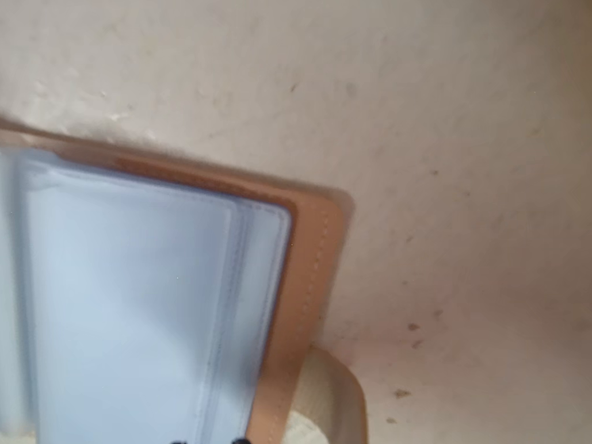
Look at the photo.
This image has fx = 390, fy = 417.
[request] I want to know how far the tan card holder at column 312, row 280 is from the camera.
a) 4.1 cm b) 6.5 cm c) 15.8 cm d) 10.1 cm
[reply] d
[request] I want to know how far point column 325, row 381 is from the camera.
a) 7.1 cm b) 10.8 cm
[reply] b
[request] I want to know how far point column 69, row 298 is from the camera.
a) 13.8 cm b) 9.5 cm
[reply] b
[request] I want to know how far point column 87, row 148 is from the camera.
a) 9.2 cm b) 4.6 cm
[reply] a
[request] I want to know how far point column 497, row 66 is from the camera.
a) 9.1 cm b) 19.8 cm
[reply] a
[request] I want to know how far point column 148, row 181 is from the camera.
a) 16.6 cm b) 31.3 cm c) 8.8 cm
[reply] c
